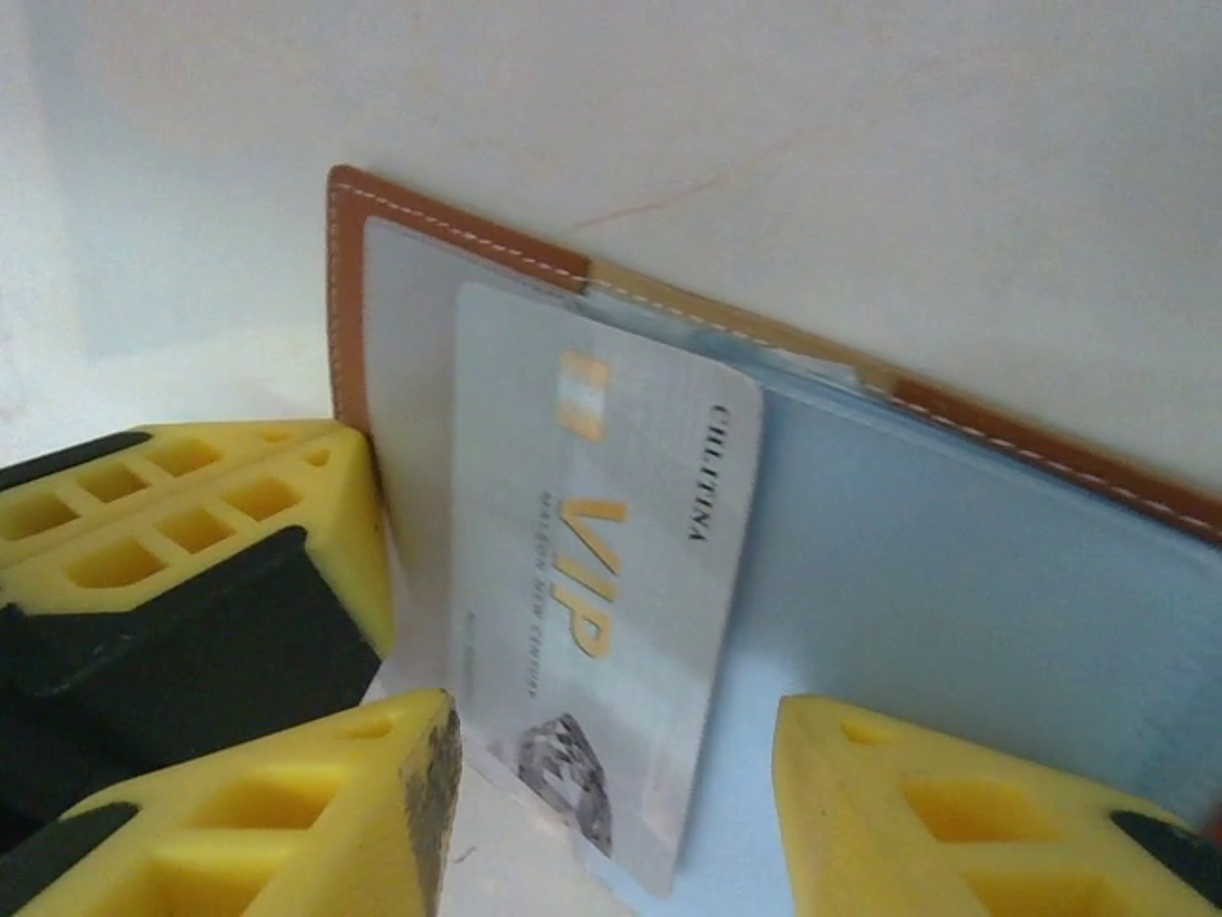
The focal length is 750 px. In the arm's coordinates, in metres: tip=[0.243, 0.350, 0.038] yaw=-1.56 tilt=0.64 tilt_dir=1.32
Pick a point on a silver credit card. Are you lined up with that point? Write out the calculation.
Silver credit card: at (611, 554)
Where the gripper would land if it went straight down: (708, 645)
Gap right in the picture ≈ -0.017 m
Gap up in the picture ≈ 0.009 m
Picture right, in the arm's axes = (cos(yaw), sin(yaw)) = (cos(-1.56), sin(-1.56)) = (0.011, -1.000)
Picture up, in the arm's axes = (-sin(yaw), cos(yaw)) = (1.000, 0.011)
Move = gap right × picture right + gap up × picture up = -0.017 × (0.011, -1.000) + 0.009 × (1.000, 0.011) = (0.009, 0.017) m
Goal = tip + move = (0.243, 0.350) + (0.009, 0.017) = (0.252, 0.367) m
Length of the move = √(0.009² + 0.017²) = 0.019 m
Lined up (within 0.02 m)? 0.019 < 0.02, so yes
